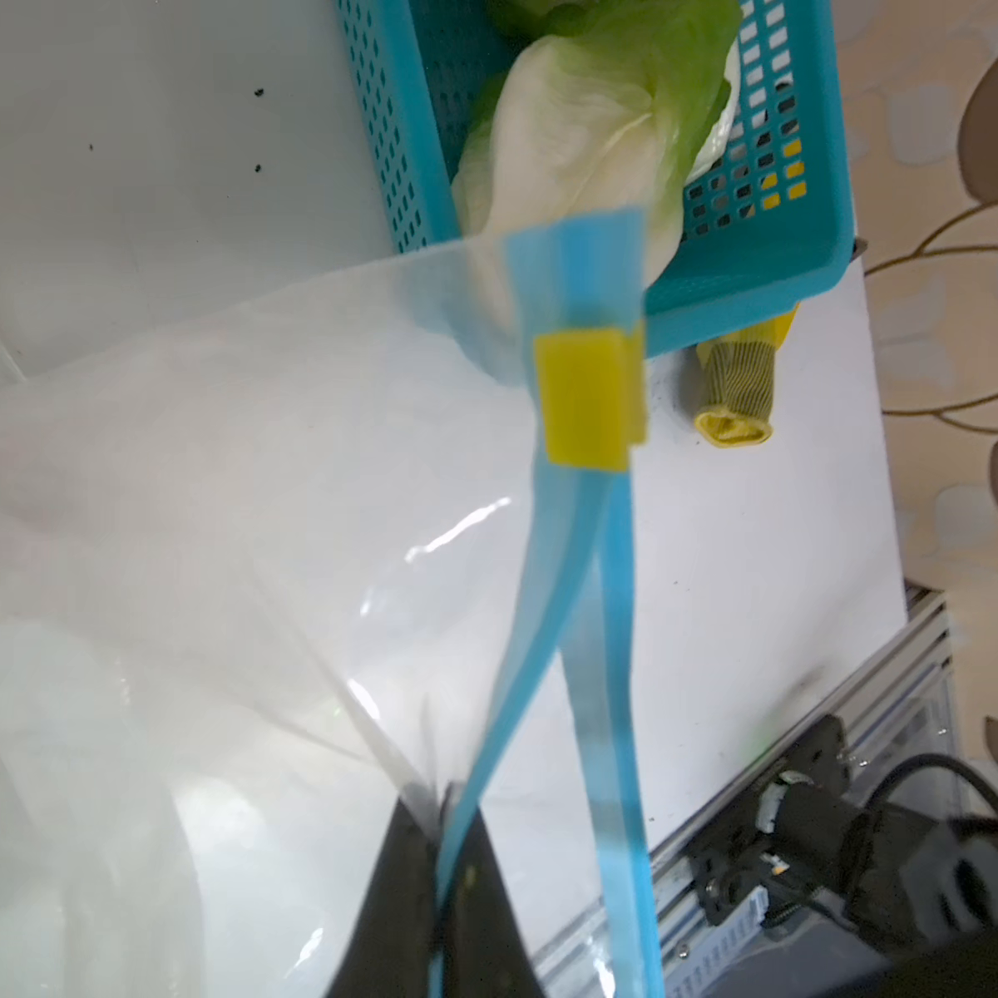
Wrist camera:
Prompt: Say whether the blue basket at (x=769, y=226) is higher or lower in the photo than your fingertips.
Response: higher

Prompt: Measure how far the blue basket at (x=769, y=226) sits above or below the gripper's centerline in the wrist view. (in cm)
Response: 7.4 cm up

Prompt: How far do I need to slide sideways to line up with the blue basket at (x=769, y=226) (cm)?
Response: 19.1 cm right

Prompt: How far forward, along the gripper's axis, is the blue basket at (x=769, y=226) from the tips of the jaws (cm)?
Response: 28.9 cm

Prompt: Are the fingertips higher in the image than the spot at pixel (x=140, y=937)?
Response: yes

